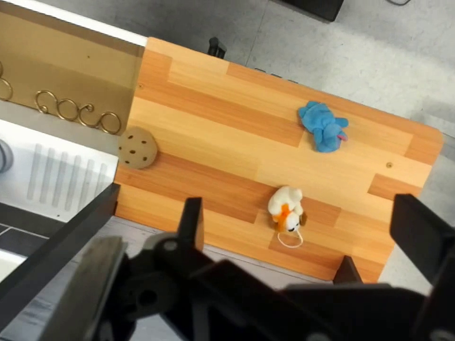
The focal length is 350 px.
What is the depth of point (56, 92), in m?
0.563
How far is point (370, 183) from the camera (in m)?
0.461
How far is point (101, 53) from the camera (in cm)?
54.0
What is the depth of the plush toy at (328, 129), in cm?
45.1
